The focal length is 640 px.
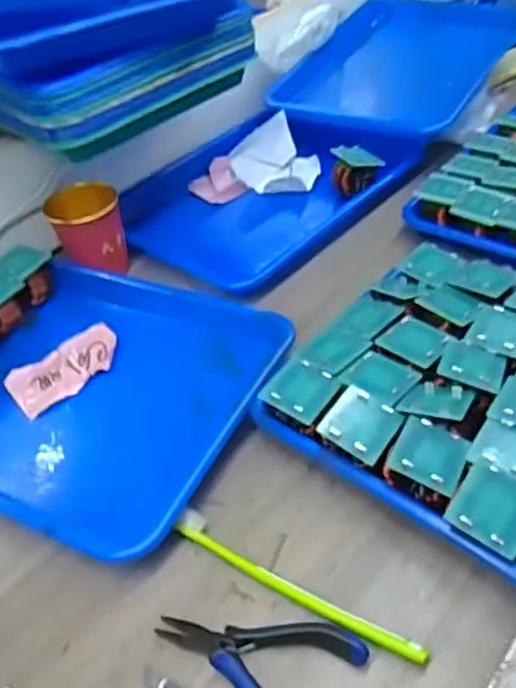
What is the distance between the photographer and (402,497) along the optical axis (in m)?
0.41

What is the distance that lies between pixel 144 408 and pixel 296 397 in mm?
151

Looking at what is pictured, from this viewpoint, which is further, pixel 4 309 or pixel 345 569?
pixel 4 309

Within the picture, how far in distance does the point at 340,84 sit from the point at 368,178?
0.987 feet

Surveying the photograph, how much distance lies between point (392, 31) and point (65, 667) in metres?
0.94

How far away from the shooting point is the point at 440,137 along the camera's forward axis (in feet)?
2.59

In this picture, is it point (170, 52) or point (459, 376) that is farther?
point (170, 52)

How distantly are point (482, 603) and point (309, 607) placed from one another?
0.11m

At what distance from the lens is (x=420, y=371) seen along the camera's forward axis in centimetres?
47.2

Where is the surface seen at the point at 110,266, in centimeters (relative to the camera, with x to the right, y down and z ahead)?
(-15.0, -7.9, 66.9)

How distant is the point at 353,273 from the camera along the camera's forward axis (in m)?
0.67

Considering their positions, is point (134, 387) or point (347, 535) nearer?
point (347, 535)

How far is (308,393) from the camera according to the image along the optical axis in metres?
0.47

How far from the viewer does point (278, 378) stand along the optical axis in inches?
18.87

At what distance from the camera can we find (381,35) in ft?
3.21

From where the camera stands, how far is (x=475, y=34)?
2.952 ft

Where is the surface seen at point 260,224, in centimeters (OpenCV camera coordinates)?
(0.3, -13.8, 75.2)

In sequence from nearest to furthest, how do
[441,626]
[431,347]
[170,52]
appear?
[441,626] < [431,347] < [170,52]

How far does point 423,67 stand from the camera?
3.009 ft

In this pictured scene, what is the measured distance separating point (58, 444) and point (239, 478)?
0.16 m

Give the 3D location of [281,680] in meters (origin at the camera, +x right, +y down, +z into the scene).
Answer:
(0.014, 0.196, 0.369)

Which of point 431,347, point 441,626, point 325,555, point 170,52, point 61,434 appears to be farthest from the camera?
point 170,52

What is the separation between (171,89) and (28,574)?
1.448ft
